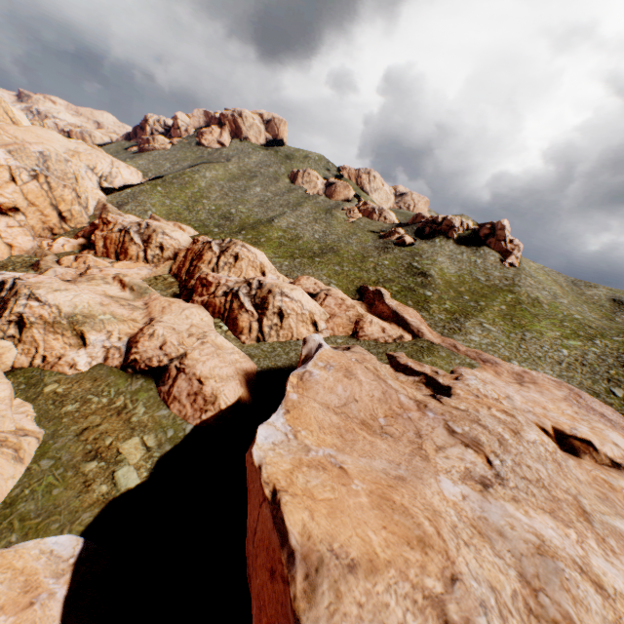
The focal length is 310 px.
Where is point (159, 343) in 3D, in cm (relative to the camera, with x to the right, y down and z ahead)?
(-1527, 317, 3122)

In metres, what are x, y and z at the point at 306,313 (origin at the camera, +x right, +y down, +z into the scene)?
(-0.71, 0.19, 41.06)

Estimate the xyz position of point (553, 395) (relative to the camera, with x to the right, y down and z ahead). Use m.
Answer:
(24.67, 8.52, 31.89)

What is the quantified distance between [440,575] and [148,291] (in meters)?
45.9

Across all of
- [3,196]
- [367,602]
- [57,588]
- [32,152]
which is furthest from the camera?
[32,152]

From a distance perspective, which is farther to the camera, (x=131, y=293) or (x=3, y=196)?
(x=3, y=196)

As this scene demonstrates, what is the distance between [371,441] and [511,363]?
94.4 feet

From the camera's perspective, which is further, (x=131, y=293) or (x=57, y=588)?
(x=131, y=293)

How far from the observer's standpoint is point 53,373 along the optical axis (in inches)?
1172

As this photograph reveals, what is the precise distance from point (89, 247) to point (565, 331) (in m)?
82.6

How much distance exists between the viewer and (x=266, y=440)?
16.4 metres

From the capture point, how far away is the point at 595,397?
34562 mm

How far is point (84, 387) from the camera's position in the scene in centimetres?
2866

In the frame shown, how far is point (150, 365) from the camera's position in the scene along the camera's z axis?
30.2 m

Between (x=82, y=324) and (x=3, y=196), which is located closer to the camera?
(x=82, y=324)

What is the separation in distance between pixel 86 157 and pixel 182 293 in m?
54.5

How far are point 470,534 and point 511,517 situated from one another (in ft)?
10.5

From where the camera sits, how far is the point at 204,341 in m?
32.7

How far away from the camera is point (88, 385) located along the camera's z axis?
94.8ft

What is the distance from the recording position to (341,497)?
13328mm

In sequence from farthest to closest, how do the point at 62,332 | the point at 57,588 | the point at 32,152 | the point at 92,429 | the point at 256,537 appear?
the point at 32,152 > the point at 62,332 > the point at 92,429 > the point at 57,588 > the point at 256,537

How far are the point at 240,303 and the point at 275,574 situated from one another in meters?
32.0

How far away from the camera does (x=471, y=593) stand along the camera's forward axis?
10711 millimetres
